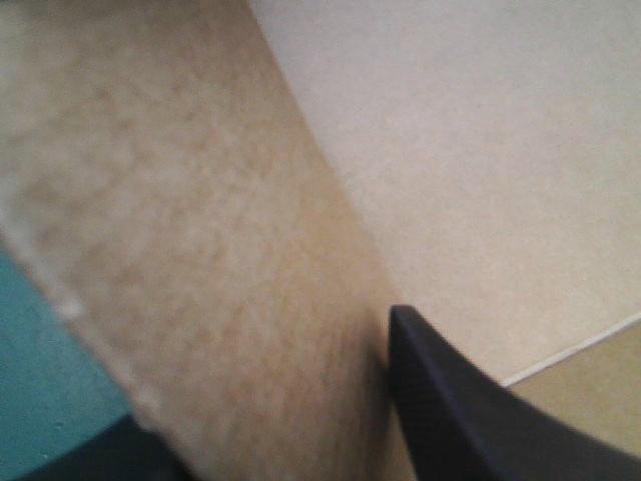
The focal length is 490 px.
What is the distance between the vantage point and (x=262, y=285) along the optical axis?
0.085 metres

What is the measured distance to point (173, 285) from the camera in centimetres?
6.3

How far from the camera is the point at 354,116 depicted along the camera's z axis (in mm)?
173

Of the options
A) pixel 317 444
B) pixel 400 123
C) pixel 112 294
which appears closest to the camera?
pixel 112 294

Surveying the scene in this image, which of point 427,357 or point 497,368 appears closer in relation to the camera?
point 427,357

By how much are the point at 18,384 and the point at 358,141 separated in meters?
0.155

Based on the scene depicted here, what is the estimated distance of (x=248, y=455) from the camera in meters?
0.064

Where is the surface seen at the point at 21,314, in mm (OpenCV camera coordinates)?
(-107, 36, 181)

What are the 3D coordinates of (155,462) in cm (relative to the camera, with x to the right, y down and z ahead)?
(-2.0, 3.0, 6.2)

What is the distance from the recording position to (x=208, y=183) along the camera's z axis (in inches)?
3.18

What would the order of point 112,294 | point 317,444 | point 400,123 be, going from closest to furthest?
1. point 112,294
2. point 317,444
3. point 400,123

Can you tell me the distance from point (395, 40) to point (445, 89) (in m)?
0.024

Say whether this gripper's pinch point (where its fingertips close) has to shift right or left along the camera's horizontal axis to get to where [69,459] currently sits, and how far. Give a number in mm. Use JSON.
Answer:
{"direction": "left", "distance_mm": 33}

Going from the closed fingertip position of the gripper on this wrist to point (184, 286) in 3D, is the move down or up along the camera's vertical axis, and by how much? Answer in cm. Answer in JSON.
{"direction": "up", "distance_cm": 2.2}

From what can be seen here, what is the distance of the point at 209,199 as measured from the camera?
79 mm

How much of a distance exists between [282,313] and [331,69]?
10.7 cm

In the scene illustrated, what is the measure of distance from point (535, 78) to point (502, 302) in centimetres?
8.3

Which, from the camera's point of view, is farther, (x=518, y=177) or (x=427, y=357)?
(x=518, y=177)

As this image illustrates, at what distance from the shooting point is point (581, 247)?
18.7 centimetres

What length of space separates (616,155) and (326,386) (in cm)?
14.9

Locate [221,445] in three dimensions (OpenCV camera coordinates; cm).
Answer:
(-1.1, 2.8, 6.0)

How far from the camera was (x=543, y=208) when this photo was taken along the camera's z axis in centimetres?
18.3

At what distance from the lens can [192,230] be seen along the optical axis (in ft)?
0.232

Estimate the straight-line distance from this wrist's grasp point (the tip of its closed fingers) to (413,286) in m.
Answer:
0.076

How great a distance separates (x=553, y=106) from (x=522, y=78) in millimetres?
15

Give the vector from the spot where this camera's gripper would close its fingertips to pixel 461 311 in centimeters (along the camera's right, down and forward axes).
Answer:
(5.4, 0.5, 7.0)
